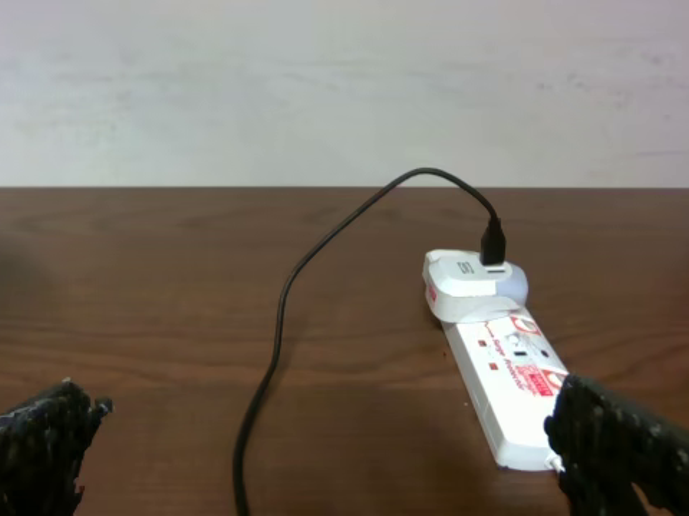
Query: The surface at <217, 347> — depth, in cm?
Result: 35.2 centimetres
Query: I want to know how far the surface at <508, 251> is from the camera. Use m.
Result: 0.498 metres
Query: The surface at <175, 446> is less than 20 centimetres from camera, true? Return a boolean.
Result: False
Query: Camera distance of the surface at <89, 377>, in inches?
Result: 12.7 inches
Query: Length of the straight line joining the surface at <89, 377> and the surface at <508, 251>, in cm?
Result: 40.6 centimetres
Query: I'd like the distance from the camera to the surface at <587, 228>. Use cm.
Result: 54.8 centimetres
